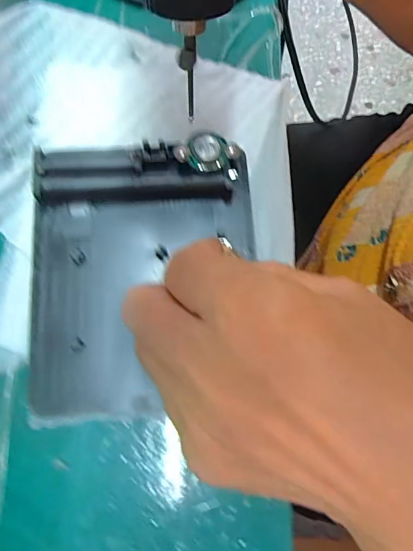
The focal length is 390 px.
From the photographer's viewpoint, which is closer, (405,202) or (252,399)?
(252,399)

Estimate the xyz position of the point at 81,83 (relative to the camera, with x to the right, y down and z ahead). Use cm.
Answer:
(-6.8, -10.4, 21.4)

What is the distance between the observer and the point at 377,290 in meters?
0.264

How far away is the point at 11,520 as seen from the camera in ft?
0.573

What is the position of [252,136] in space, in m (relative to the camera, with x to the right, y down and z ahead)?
(0.025, -0.077, 0.218)

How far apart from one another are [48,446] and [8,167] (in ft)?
0.459

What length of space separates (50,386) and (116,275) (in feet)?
0.196

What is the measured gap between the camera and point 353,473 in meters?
0.113

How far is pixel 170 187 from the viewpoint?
20.3 centimetres

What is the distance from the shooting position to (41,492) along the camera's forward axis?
0.581 ft

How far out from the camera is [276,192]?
0.703 feet

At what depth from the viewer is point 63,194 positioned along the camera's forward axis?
19.9cm

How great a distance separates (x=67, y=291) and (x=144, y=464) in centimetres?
9.0

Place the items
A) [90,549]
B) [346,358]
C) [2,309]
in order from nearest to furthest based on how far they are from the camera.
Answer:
[346,358] < [90,549] < [2,309]

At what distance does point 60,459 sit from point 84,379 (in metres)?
0.038

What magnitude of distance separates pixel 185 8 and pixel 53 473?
0.641 ft

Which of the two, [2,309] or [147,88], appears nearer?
[2,309]

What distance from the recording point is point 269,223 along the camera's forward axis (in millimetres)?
211

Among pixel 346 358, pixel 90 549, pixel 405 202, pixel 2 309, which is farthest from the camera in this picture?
pixel 405 202

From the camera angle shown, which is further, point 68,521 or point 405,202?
point 405,202

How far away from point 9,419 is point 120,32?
208 mm

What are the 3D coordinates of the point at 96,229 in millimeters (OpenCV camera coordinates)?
(-56, -24, 201)

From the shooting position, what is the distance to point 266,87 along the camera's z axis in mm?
217
